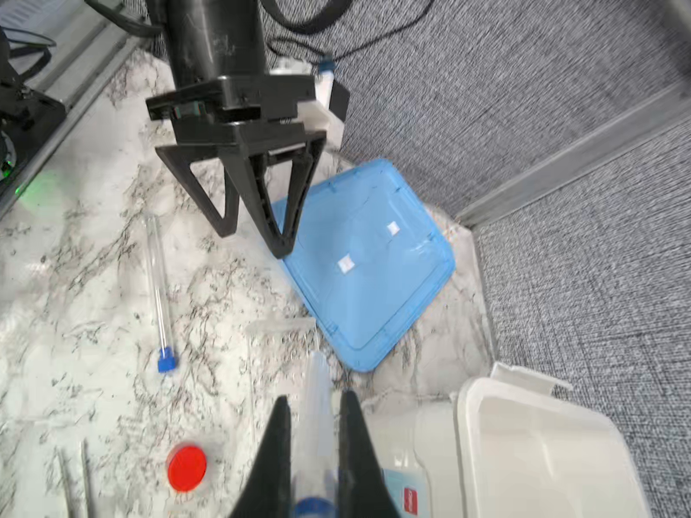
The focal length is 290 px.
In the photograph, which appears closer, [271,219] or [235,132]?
[235,132]

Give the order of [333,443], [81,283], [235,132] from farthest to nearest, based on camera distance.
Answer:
[81,283], [235,132], [333,443]

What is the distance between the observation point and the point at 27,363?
0.209m

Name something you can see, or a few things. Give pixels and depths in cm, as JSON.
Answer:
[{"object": "white rectangular plastic bin", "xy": [542, 458], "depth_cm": 37.6}, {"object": "white-and-grey marble tabletop", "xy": [39, 292], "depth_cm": 22.6}, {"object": "flat blue plastic lid", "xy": [375, 251], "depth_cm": 48.5}]

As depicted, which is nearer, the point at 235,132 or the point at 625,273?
the point at 235,132

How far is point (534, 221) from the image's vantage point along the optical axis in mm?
645

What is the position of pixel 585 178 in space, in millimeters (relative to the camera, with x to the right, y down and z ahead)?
(431, -139, 589)

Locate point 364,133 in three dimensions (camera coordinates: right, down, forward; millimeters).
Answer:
(33, -233, 574)

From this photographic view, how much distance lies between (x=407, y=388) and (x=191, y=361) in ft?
0.946

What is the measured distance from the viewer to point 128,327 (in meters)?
0.258

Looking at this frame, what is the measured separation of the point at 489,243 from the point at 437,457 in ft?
1.813

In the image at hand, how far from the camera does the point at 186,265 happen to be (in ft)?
1.015

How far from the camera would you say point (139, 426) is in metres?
0.239

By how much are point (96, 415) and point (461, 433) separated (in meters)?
0.293

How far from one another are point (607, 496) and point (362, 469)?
0.404 meters

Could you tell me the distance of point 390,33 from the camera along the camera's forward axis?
43.1 centimetres

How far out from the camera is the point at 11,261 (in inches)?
8.73

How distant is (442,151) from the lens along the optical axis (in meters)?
0.604
